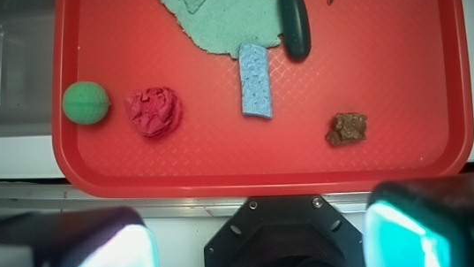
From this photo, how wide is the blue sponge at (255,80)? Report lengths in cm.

2.9 cm.

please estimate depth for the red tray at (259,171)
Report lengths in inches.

12.2 in.

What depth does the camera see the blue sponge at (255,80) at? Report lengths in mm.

298 mm.

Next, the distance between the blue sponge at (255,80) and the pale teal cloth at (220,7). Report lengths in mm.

97 mm.

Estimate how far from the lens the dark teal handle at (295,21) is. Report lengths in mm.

302 mm.

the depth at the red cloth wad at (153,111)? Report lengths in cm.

29.3 cm.

